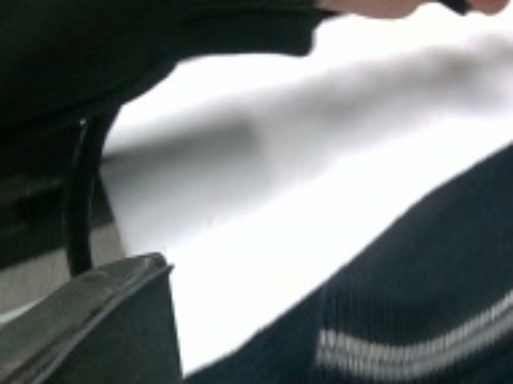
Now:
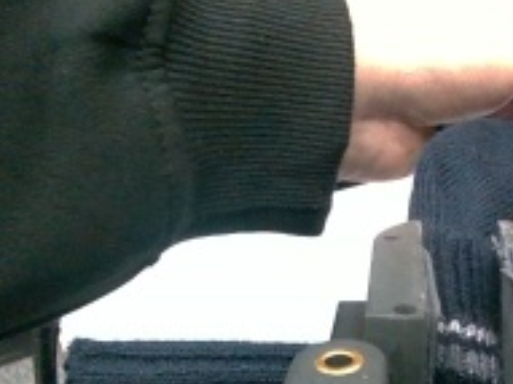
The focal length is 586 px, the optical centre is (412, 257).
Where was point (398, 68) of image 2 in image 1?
out of view
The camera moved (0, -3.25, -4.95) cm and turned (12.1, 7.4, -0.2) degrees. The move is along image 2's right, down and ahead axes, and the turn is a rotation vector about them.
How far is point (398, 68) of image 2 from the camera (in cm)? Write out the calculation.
Same point in image 1: out of view, so can't triangulate
Estimated depth ≈ 18.3 cm
